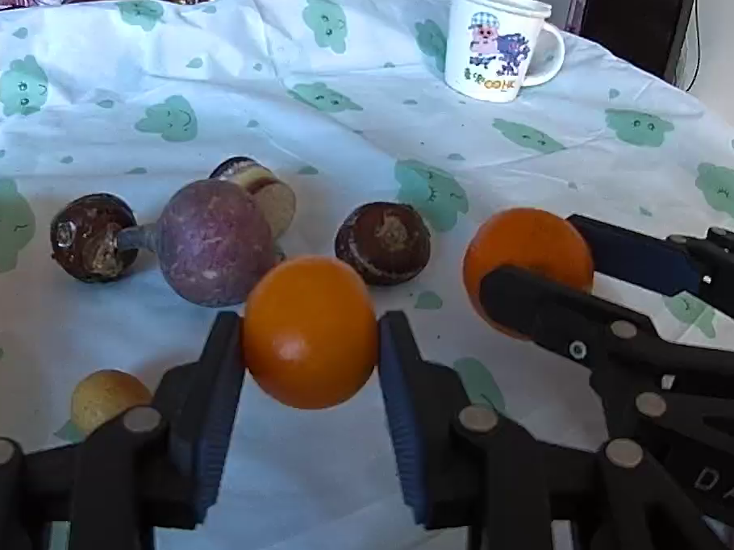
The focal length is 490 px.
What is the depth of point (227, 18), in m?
0.413
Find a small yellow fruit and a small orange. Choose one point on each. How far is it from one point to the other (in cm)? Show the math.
Small yellow fruit: at (102, 394), depth: about 13.3 cm
Small orange: at (308, 318), depth: about 10.9 cm
Difference in the image plane: about 7.1 cm
Depth difference = 13.3 - 10.9 = 2.4 cm
Distance = sqrt(difference in the image plane^2 + depth difference^2) = sqrt(7.1^2 + 2.4^2) = 7.5 cm
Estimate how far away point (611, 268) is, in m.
0.154
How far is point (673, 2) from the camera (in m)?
1.197
